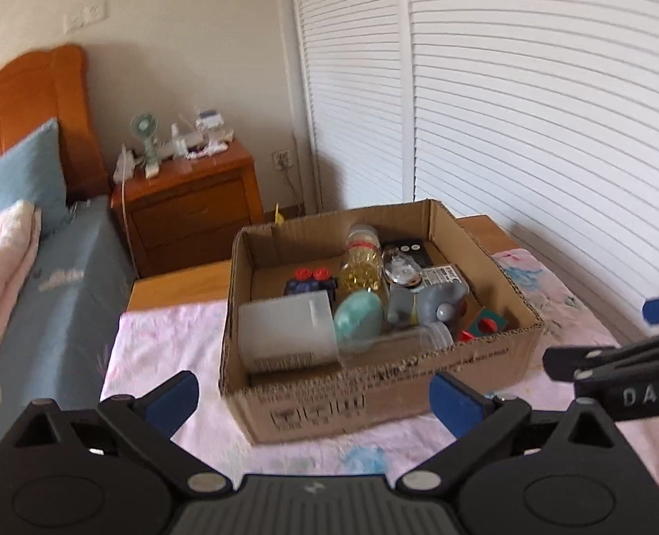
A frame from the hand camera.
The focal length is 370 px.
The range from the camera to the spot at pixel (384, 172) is forty-one inches.
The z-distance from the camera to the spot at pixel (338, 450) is ten inches.
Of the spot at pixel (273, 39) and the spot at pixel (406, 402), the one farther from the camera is the spot at pixel (273, 39).
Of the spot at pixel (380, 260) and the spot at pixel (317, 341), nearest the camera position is the spot at pixel (317, 341).
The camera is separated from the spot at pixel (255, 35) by forty-eight inches.
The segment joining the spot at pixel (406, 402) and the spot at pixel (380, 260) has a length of seven inches.
